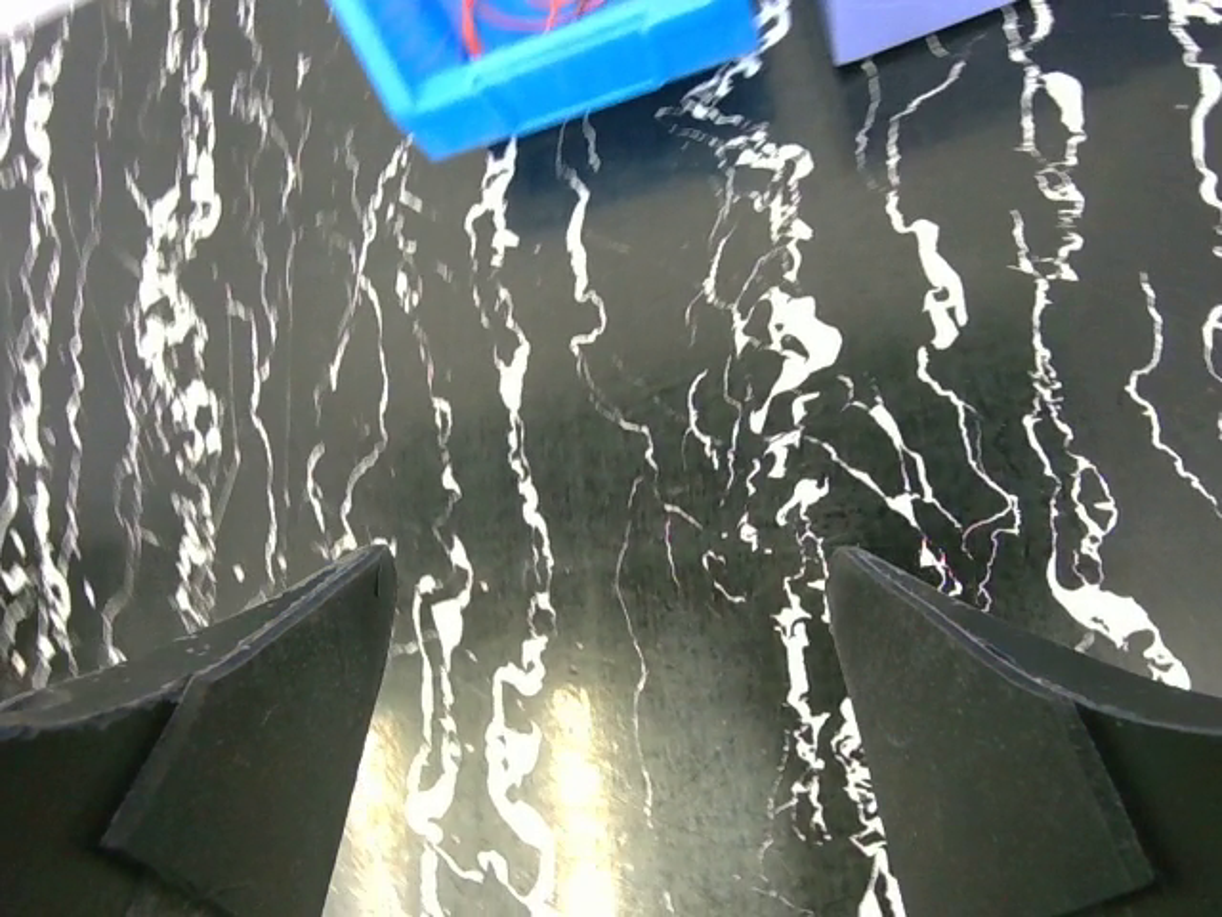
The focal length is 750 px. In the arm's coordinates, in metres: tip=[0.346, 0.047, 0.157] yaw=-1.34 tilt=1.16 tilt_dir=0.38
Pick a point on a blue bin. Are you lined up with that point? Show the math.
Blue bin: pixel (531, 81)
Where the gripper would land if lowered vertically: (743, 611)
Offset right in the image ≈ -0.063 m
Offset up in the image ≈ 0.211 m
Image right, in the arm's axes = (cos(yaw), sin(yaw)) = (cos(-1.34), sin(-1.34)) = (0.229, -0.973)
Image up, in the arm's axes = (-sin(yaw), cos(yaw)) = (0.973, 0.229)
Move = offset right × image right + offset up × image up = -0.063 × (0.229, -0.973) + 0.211 × (0.973, 0.229) = (0.191, 0.110) m
Target = tip + move = (0.346, 0.047) + (0.191, 0.110) = (0.537, 0.157) m
Length of the move = √(0.191² + 0.110²) = 0.220 m
Lined up (within 0.02 m)? 0.220 ≥ 0.02, so no
